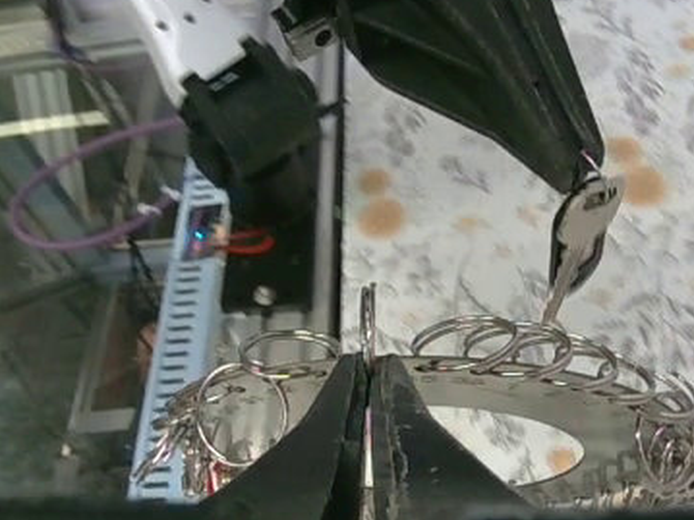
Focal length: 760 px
[request] Which is further into the scene, the spot at pixel (57, 265) or the spot at pixel (72, 484)?
[reply] The spot at pixel (57, 265).
[request] Distance from camera to the spot at pixel (391, 346) minus distance to the spot at pixel (370, 58): what is it?
[reply] Approximately 29.5cm.
[request] How far is the spot at pixel (389, 412) from where the picture was taken?
[reply] Approximately 10.9cm.
[request] Quick sanity check: the spot at pixel (515, 275) more than 80cm out from the camera?
[reply] Nope.
[request] depth from camera for the spot at pixel (263, 165)
[reply] Approximately 52.5cm.
